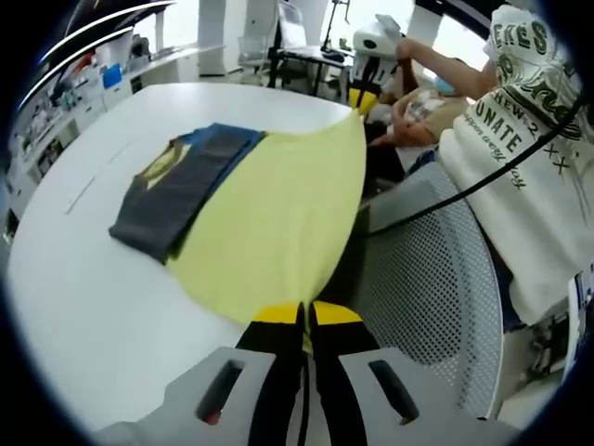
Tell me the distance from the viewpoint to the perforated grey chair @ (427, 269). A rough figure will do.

14 cm.

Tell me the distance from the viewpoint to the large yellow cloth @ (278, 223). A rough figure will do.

24 cm.

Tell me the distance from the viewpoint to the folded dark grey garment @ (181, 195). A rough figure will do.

27 cm.

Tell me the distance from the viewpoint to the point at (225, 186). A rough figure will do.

29 cm.

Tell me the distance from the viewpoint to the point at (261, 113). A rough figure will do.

46 cm.

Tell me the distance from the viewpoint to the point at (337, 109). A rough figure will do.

55 cm.

